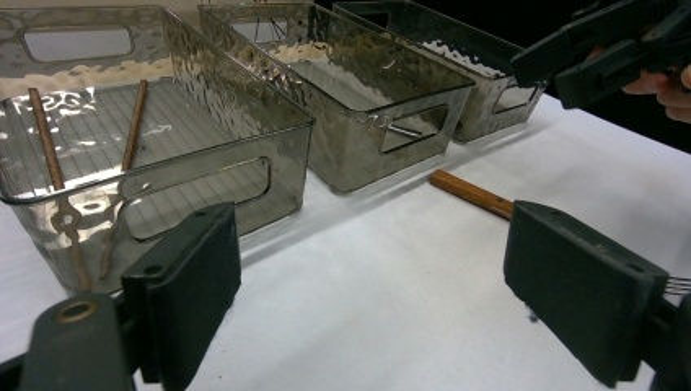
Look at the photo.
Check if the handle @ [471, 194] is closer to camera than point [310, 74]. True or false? true
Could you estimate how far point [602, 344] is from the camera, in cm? Close to 7.1 cm.
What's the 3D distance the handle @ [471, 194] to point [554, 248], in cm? Close to 23.1 cm.
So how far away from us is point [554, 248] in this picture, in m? Approximately 0.082 m.
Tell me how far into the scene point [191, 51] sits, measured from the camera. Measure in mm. That's 331 mm.
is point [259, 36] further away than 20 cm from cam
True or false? true
